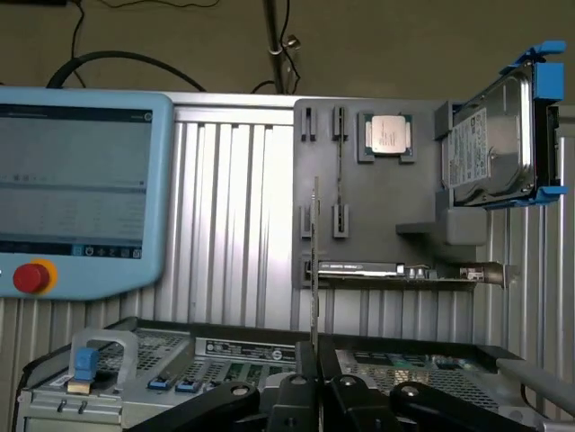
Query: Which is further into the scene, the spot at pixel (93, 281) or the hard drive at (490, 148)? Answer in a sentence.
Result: That would be the spot at pixel (93, 281).
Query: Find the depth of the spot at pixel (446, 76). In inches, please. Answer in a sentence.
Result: It's roughly 49.8in from the lens.
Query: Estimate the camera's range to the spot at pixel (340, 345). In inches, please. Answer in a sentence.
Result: It's 15.1in away.
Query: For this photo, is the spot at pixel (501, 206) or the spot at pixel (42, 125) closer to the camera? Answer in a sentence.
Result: The nearer one is the spot at pixel (501, 206).
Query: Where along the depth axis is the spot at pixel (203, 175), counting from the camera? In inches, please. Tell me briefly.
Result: 16.3in from the camera.
